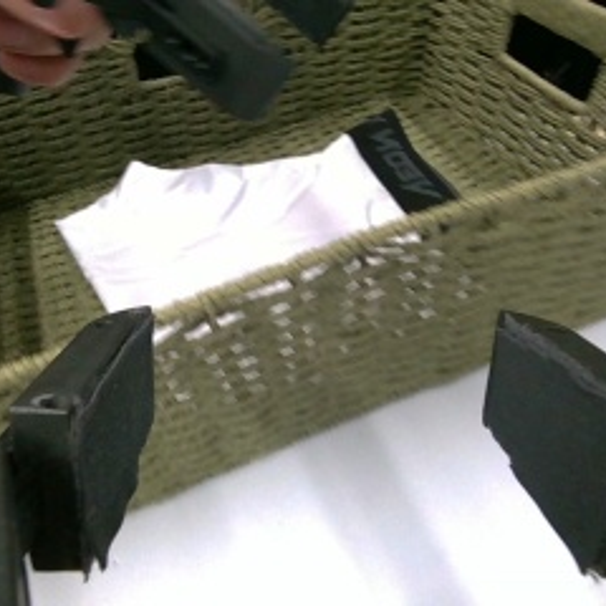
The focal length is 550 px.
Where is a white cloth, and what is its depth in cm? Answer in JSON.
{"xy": [190, 225], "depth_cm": 36.2}
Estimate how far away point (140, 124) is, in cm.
39.0
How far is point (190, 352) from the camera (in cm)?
18.9
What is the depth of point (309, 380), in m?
0.232
